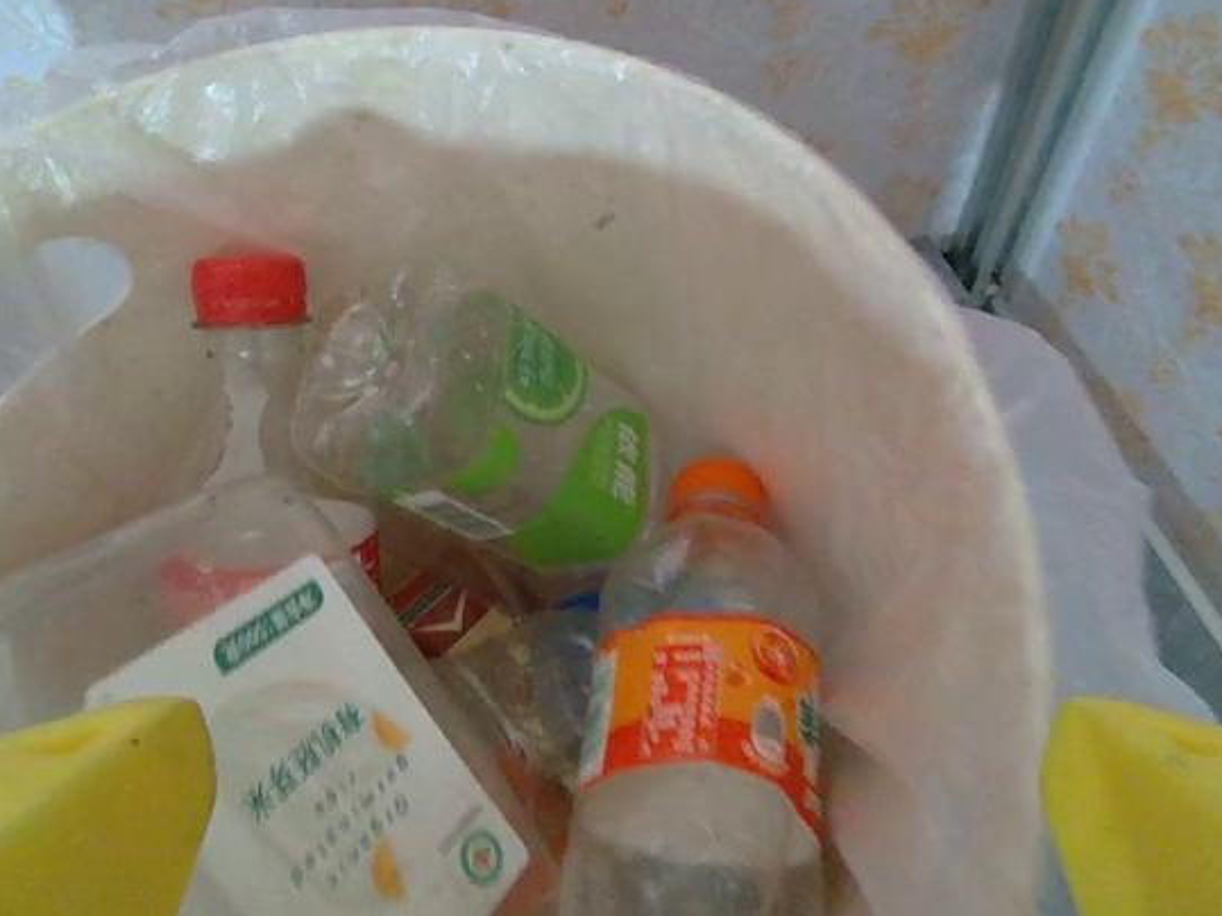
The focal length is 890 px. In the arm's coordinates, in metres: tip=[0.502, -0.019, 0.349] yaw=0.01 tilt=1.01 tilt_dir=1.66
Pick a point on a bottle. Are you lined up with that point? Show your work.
Bottle: pixel (692, 855)
Where the gripper would land if lowered vertically: (688, 840)
Offset right in the picture ≈ 0.001 m
Offset up in the picture ≈ -0.003 m
Picture right, in the arm's axes = (cos(yaw), sin(yaw)) = (cos(0.01), sin(0.01)) = (1.000, 0.010)
Picture up, in the arm's axes = (-sin(yaw), cos(yaw)) = (-0.010, 1.000)
Move = offset right * picture right + offset up * picture up = 0.001 * (1.000, 0.010) + (-0.003) * (-0.010, 1.000) = (0.001, -0.003) m
New position = tip + move = (0.502, -0.019) + (0.001, -0.003) = (0.503, -0.022) m
Length of the move = sqrt(0.001^2 + (-0.003)^2) = 0.003 m
Lined up (within 0.02 m)? 0.003 < 0.02, so yes
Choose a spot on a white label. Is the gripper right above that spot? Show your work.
White label: pixel (359, 842)
Where the gripper would land if lowered vertically: (688, 840)
Offset right in the picture ≈ -0.061 m
Offset up in the picture ≈ -0.002 m
Picture right, in the arm's axes = (cos(yaw), sin(yaw)) = (cos(0.01), sin(0.01)) = (1.000, 0.010)
Picture up, in the arm's axes = (-sin(yaw), cos(yaw)) = (-0.010, 1.000)
Move = offset right * picture right + offset up * picture up = -0.061 * (1.000, 0.010) + (-0.002) * (-0.010, 1.000) = (-0.061, -0.003) m
New position = tip + move = (0.502, -0.019) + (-0.061, -0.003) = (0.441, -0.022) m
Length of the move = sqrt((-0.061)^2 + (-0.003)^2) = 0.061 m
Lined up (within 0.02 m)? 0.061 >= 0.02, so no
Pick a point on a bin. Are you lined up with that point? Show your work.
Bin: pixel (638, 207)
Where the gripper would land if lowered vertically: (688, 840)
Offset right in the picture ≈ -0.006 m
Offset up in the picture ≈ 0.143 m
Picture right, in the arm's axes = (cos(yaw), sin(yaw)) = (cos(0.01), sin(0.01)) = (1.000, 0.010)
Picture up, in the arm's axes = (-sin(yaw), cos(yaw)) = (-0.010, 1.000)
Move = offset right * picture right + offset up * picture up = -0.006 * (1.000, 0.010) + 0.143 * (-0.010, 1.000) = (-0.007, 0.143) m
New position = tip + move = (0.502, -0.019) + (-0.007, 0.143) = (0.495, 0.124) m
Length of the move = sqrt((-0.007)^2 + 0.143^2) = 0.143 m
Lined up (within 0.02 m)? 0.143 >= 0.02, so no
